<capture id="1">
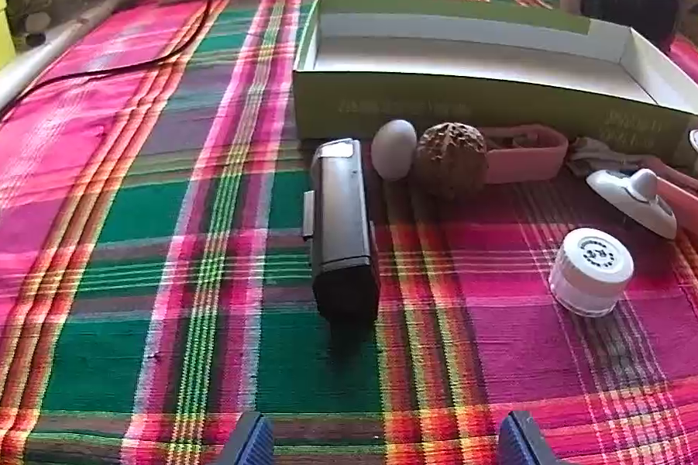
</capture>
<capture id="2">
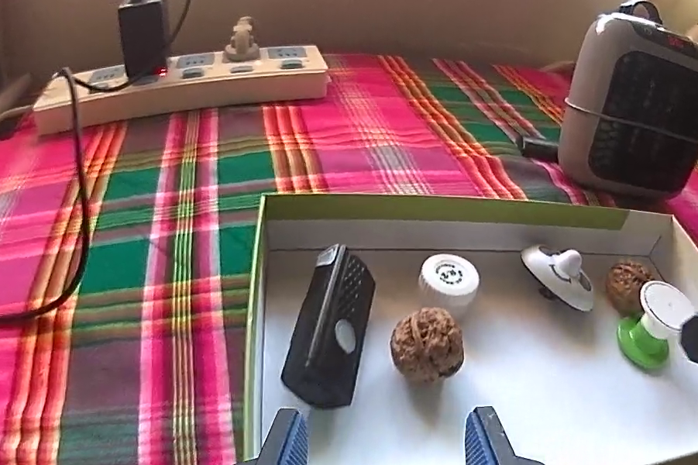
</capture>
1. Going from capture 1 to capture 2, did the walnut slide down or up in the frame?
down
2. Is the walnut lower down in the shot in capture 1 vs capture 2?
no
